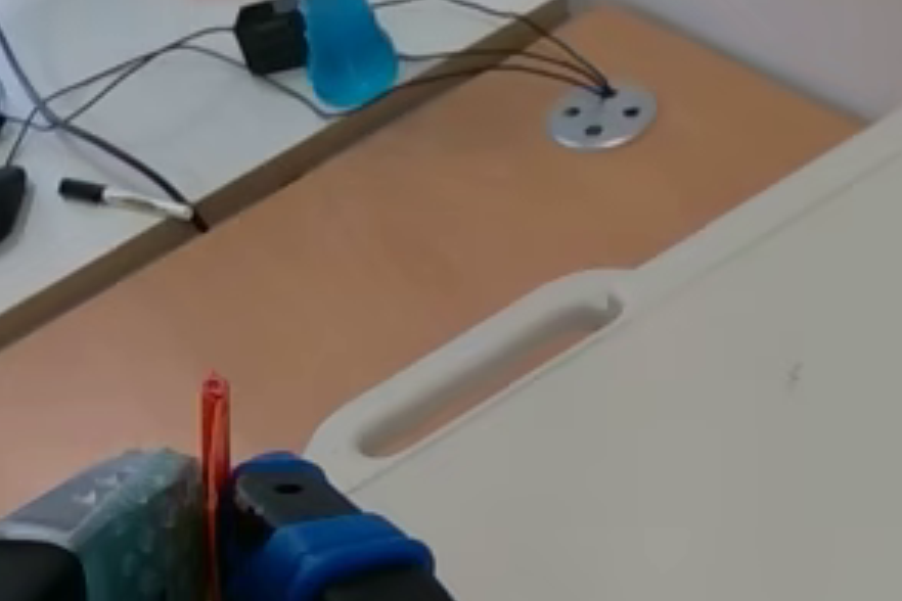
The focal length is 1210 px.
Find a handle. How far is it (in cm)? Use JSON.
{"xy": [391, 418], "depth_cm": 41.3}
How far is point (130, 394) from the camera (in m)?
0.793
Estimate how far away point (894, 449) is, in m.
0.341
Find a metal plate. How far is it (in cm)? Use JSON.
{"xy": [590, 124], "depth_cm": 83.7}
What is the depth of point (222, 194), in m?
0.899
